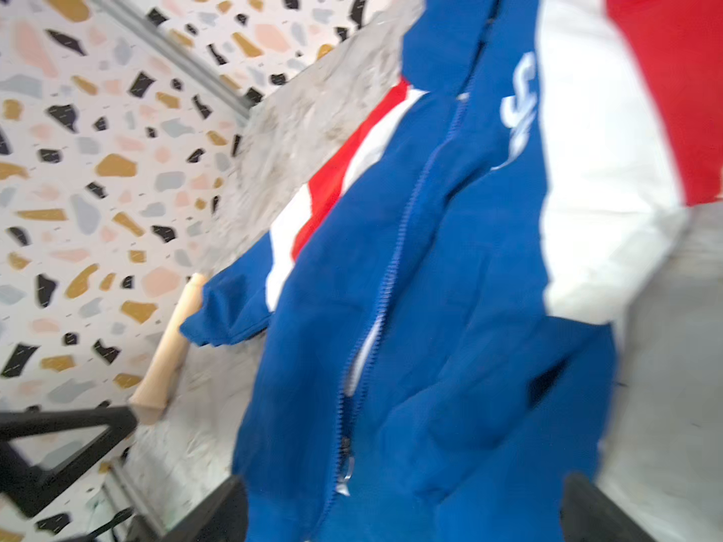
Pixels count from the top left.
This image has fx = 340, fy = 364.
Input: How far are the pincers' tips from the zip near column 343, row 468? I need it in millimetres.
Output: ~181 mm
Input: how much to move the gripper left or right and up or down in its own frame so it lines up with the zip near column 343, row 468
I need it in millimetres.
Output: 44 mm left / 134 mm down
